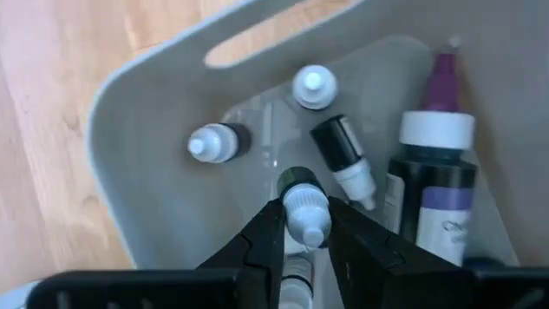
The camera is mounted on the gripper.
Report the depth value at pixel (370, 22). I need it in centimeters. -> The camera is separated from pixel (370, 22) by 12.8 cm.
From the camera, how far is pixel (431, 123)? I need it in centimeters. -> The range from the camera to pixel (431, 123) is 11.2 cm.
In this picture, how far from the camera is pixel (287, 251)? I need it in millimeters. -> The camera sees pixel (287, 251) at a depth of 149 mm.
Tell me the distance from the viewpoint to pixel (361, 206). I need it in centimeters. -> Seen from the camera, pixel (361, 206) lies at a depth of 14.3 cm.
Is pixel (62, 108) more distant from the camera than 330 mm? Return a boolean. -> False
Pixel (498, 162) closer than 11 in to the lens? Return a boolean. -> True
